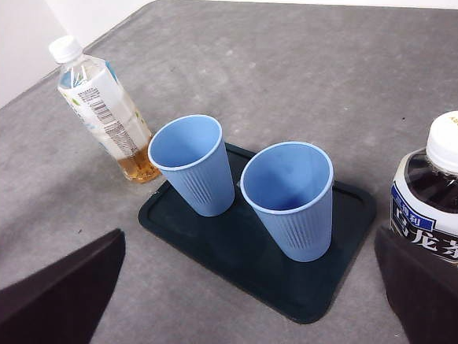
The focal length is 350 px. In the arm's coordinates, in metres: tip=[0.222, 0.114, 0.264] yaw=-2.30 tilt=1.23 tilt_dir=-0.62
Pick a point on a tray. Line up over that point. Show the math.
Tray: pixel (230, 243)
Going straight down, the gripper lands: below the image
Gap right in the image ~ -0.088 m
Gap up in the image ~ 0.161 m
Image right, in the arm's axes = (cos(yaw), sin(yaw)) = (cos(-2.30), sin(-2.30)) = (-0.666, -0.746)
Image up, in the arm's axes = (-sin(yaw), cos(yaw)) = (0.746, -0.666)
Move = gap right * image right + gap up * image up = -0.088 * (-0.666, -0.746) + 0.161 * (0.746, -0.666) = (0.179, -0.042) m
Goal = tip + move = (0.222, 0.114) + (0.179, -0.042) = (0.401, 0.072) m
Length of the move = sqrt(0.179**2 + (-0.042)**2) = 0.184 m
Lined up already (within 0.02 m)? 0.184 >= 0.02, so no
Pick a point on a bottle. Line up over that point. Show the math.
Bottle: pixel (90, 87)
Going straight down, the gripper lands: below the image
Gap right in the image ~ -0.198 m
Gap up in the image ~ 0.267 m
Image right, in the arm's axes = (cos(yaw), sin(yaw)) = (cos(-2.30), sin(-2.30)) = (-0.666, -0.746)
Image up, in the arm's axes = (-sin(yaw), cos(yaw)) = (0.746, -0.666)
Move = gap right * image right + gap up * image up = -0.198 * (-0.666, -0.746) + 0.267 * (0.746, -0.666) = (0.331, -0.030) m
Goal = tip + move = (0.222, 0.114) + (0.331, -0.030) = (0.553, 0.084) m
Length of the move = sqrt(0.331**2 + (-0.030)**2) = 0.332 m
Lined up already (within 0.02 m)? 0.332 >= 0.02, so no
